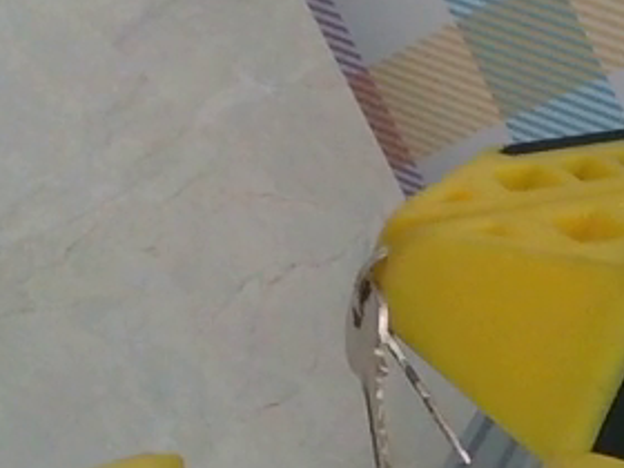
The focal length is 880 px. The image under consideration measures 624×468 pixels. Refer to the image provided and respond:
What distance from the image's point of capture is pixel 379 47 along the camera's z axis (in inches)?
28.30

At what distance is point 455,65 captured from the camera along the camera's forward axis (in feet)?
2.269

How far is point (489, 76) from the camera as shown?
68.1 cm

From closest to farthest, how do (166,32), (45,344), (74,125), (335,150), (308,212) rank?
(45,344) → (74,125) → (166,32) → (308,212) → (335,150)

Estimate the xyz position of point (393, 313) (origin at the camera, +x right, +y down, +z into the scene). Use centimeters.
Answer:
(1.2, 1.2, 13.2)

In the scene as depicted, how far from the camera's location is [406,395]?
0.597 m

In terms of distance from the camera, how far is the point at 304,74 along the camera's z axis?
0.626m

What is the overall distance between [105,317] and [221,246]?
9.7 centimetres

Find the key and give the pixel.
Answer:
(375,388)

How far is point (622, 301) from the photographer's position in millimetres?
117

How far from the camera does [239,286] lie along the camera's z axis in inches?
20.03

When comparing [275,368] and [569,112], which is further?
[569,112]

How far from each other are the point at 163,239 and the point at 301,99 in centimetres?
18.4

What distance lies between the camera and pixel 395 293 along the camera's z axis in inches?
5.16

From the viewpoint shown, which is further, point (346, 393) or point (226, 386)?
point (346, 393)

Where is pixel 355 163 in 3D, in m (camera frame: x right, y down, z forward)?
(0.032, -0.052, 0.642)

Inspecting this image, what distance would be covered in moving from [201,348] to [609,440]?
36.1 centimetres

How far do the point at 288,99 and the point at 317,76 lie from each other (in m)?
0.047
